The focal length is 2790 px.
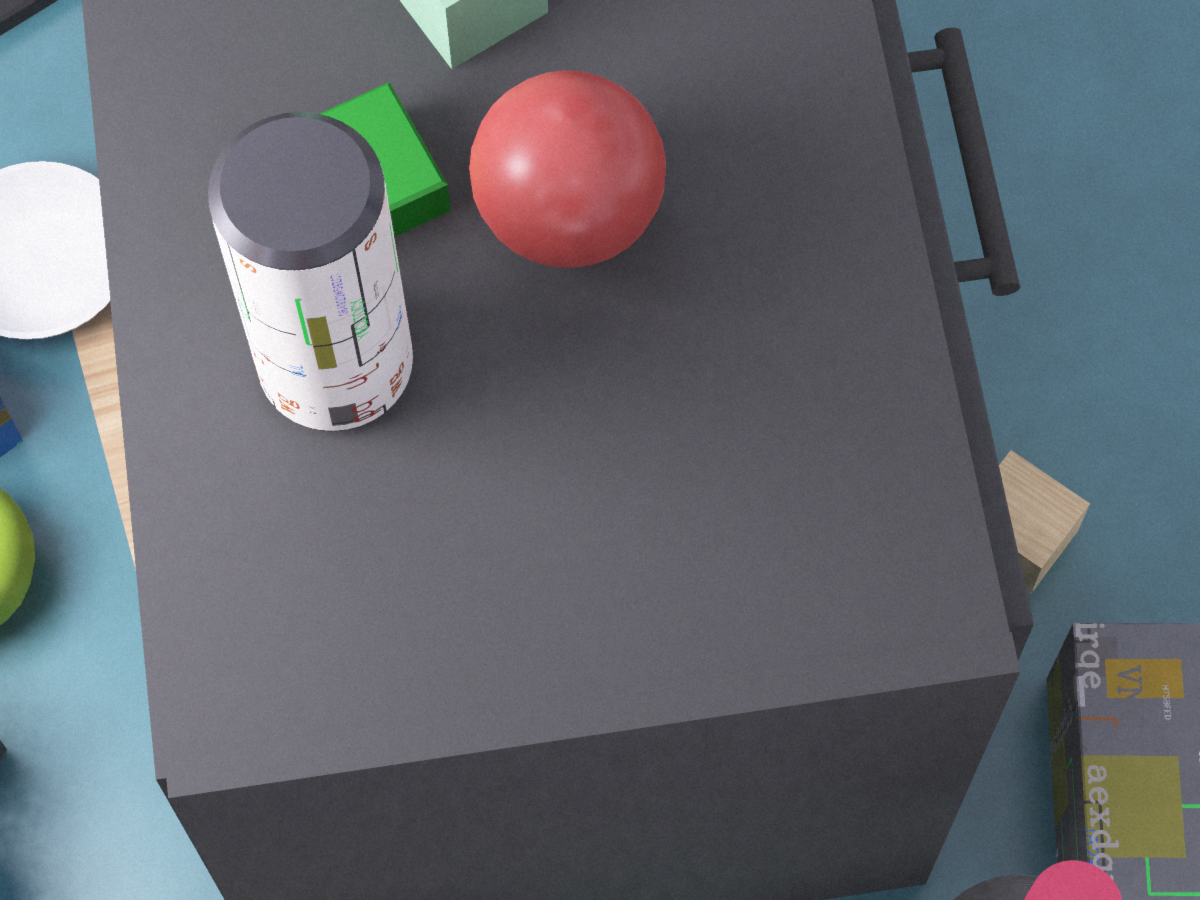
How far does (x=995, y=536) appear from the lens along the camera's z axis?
3.120ft

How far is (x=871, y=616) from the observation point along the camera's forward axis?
36.37 inches

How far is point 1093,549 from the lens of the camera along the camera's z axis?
4.105ft

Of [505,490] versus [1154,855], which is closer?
[505,490]

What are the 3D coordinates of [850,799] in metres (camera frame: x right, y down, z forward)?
(0.093, 0.130, 1.038)

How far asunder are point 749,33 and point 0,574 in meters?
0.414

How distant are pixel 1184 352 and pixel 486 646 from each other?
1.609ft

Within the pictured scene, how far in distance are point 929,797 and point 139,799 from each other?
1.181ft

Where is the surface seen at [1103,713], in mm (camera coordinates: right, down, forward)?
(206, 108, 1141)

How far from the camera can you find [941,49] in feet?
3.577

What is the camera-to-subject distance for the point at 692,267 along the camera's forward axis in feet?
3.190

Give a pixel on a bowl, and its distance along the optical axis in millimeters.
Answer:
(50, 250), 1304 millimeters

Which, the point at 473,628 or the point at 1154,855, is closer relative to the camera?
the point at 473,628

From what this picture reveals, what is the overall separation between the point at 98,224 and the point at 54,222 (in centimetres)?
2.3

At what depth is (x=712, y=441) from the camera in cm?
94.8

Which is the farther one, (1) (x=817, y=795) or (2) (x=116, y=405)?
(2) (x=116, y=405)

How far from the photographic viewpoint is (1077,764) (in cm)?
114.4

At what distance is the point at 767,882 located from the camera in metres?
1.145

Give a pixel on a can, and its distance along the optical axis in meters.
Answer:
[314, 268], 0.830 meters
